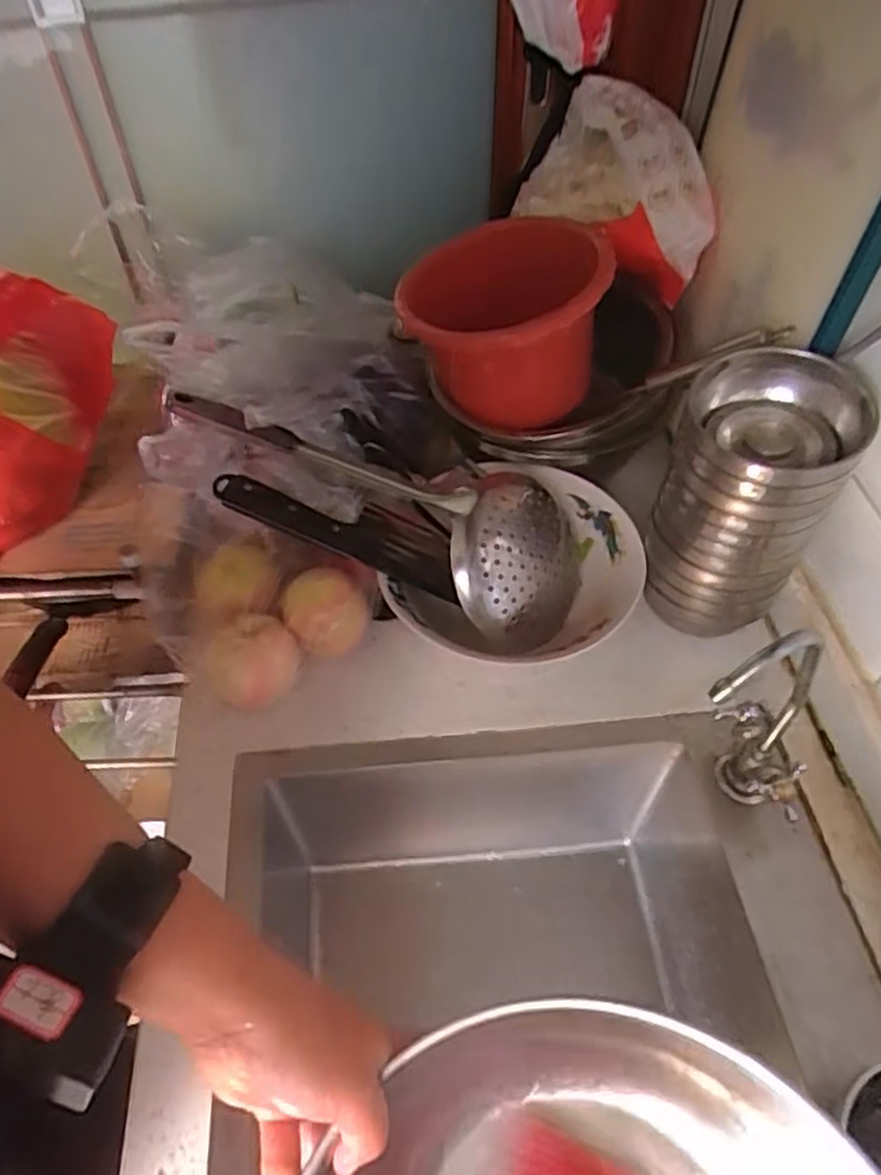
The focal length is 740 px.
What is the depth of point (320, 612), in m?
0.630
